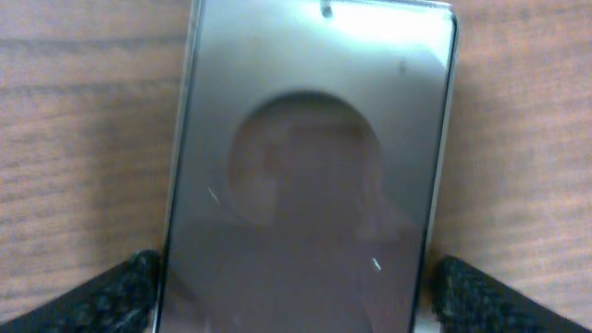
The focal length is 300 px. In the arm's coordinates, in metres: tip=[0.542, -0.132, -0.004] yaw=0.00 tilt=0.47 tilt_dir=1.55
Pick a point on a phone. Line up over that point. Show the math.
Phone: at (317, 92)
Going straight down, the gripper lands at: (294, 273)
Error right in the image ≈ 0.006 m
Error up in the image ≈ 0.054 m
Image right, in the arm's axes = (cos(yaw), sin(yaw)) = (cos(0.00), sin(0.00)) = (1.000, 0.000)
Image up, in the arm's axes = (-sin(yaw), cos(yaw)) = (0.000, 1.000)
Move = error right * image right + error up * image up = 0.006 * (1.000, 0.000) + 0.054 * (0.000, 1.000) = (0.006, 0.054) m
Target = tip + move = (0.542, -0.132) + (0.006, 0.054) = (0.548, -0.078) m
Length of the move = sqrt(0.006^2 + 0.054^2) = 0.054 m
Already lined up (within 0.02 m)? 0.054 >= 0.02, so no
